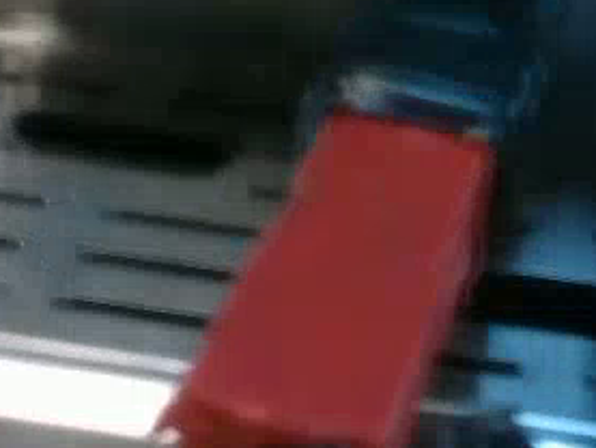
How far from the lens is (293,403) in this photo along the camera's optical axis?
0.402ft

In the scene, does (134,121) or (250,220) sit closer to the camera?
(250,220)

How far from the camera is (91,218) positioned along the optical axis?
0.274m

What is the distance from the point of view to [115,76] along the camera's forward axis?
31.9cm

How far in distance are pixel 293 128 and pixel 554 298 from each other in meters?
0.076

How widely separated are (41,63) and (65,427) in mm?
120

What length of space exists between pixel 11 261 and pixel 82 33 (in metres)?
0.089

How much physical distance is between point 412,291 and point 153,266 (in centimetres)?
13.3

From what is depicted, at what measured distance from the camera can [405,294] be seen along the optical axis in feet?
0.454

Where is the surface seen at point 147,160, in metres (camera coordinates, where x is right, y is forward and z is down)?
(-0.033, 0.295, -0.014)

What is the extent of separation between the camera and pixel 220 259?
264 millimetres

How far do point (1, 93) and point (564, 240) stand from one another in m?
0.134

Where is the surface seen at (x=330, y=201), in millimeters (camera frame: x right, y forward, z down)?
(4, 153, -3)

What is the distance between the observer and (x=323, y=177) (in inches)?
6.18

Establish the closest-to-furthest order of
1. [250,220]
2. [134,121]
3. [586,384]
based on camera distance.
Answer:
[586,384] < [250,220] < [134,121]

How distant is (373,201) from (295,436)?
0.136 feet

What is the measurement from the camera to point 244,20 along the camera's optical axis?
322mm

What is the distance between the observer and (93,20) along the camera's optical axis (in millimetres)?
329

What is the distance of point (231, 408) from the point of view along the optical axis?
12.3cm

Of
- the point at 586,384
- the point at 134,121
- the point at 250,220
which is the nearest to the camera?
the point at 586,384

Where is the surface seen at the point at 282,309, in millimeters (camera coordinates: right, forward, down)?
(-2, 135, 9)
